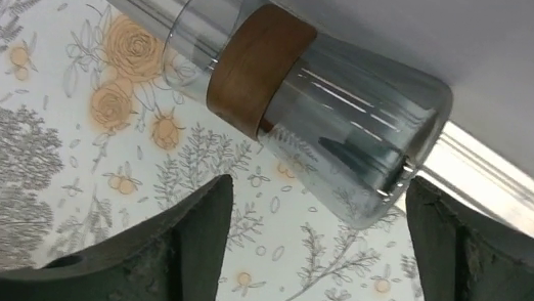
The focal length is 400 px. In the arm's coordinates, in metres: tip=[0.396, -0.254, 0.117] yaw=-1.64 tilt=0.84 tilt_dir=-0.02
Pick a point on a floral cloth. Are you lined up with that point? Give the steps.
Floral cloth: pixel (101, 146)
Spot straight below the gripper: (324, 169)
Offset right in the picture ~ -0.146 m
Offset up in the picture ~ 0.007 m
Picture right, in the arm's axes = (cos(yaw), sin(yaw)) = (cos(-1.64), sin(-1.64)) = (-0.069, -0.998)
Picture up, in the arm's axes = (-sin(yaw), cos(yaw)) = (0.998, -0.069)
Move = offset right * picture right + offset up * picture up = -0.146 * (-0.069, -0.998) + 0.007 * (0.998, -0.069) = (0.017, 0.145) m
New position = tip + move = (0.396, -0.254) + (0.017, 0.145) = (0.413, -0.109) m
Length of the move = sqrt(0.017**2 + 0.145**2) = 0.146 m
Lined up (within 0.02 m)? 0.146 >= 0.02, so no
